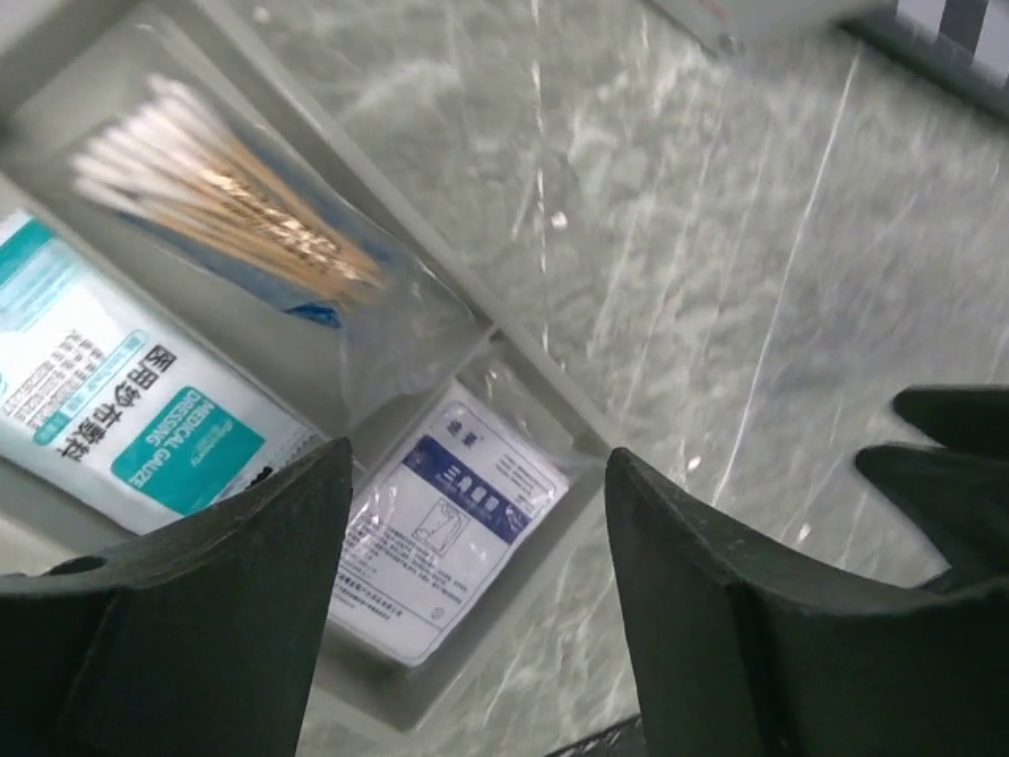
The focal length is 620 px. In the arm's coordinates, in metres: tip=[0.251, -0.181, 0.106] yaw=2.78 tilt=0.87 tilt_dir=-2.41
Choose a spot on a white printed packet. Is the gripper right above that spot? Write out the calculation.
White printed packet: pixel (464, 489)
Going straight down, the gripper lands at: (376, 402)
Offset right in the image ≈ 0.028 m
Offset up in the image ≈ -0.032 m
Image right, in the arm's axes = (cos(yaw), sin(yaw)) = (cos(2.78), sin(2.78)) = (-0.935, 0.354)
Image up, in the arm's axes = (-sin(yaw), cos(yaw)) = (-0.354, -0.935)
Move = offset right × image right + offset up × image up = 0.028 × (-0.935, 0.354) + (-0.032) × (-0.354, -0.935) = (-0.015, 0.040) m
Goal = tip + move = (0.251, -0.181) + (-0.015, 0.040) = (0.236, -0.141) m
Length of the move = √((-0.015)² + 0.040²) = 0.043 m
Lined up (within 0.02 m)? 0.043 ≥ 0.02, so no
